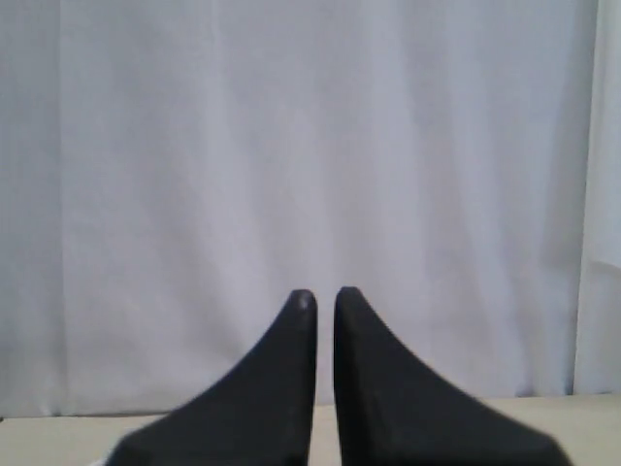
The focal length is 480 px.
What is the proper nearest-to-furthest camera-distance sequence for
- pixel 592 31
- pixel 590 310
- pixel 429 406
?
pixel 429 406 < pixel 592 31 < pixel 590 310

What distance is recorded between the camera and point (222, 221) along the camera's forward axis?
2.276 feet

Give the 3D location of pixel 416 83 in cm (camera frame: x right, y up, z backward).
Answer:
(14.5, 17.6, -65.1)

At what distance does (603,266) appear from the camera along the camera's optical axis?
0.680m

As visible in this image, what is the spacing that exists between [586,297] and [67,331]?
0.765 m

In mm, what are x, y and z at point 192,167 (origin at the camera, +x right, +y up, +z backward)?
(-167, 66, -682)

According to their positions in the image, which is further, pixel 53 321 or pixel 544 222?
pixel 53 321

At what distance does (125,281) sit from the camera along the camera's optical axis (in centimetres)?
71.5

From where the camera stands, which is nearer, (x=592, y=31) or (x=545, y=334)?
(x=592, y=31)

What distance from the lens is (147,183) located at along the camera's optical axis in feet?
2.261

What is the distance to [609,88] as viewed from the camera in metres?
0.619

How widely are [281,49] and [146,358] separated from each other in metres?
0.499

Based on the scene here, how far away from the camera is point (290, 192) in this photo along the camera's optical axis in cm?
68.3

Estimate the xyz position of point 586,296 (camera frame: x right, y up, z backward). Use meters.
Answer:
(0.394, -0.118, -0.688)

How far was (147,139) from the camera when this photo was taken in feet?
2.227

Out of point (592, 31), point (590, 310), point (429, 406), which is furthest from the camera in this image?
point (590, 310)

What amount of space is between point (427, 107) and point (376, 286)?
26.4 centimetres

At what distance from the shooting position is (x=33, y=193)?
2.299 ft

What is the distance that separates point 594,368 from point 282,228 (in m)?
0.499

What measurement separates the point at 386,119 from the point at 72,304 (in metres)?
0.537

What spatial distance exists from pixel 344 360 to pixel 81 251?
706mm

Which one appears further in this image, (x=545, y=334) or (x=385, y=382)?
(x=545, y=334)

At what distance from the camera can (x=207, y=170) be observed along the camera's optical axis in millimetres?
682
